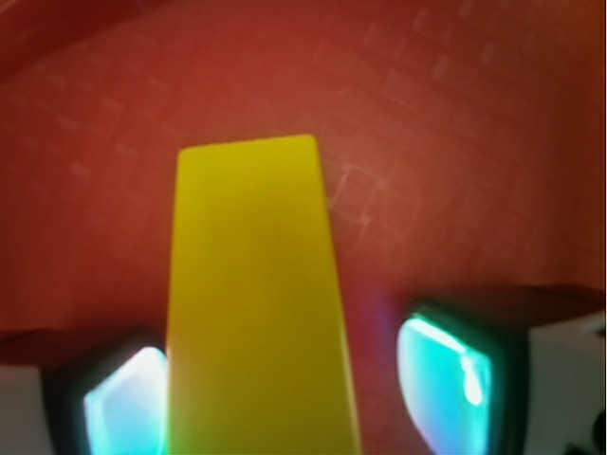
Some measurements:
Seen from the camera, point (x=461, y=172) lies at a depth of 9 cm.
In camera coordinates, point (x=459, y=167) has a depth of 9 cm.
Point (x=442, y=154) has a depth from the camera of 9 cm.
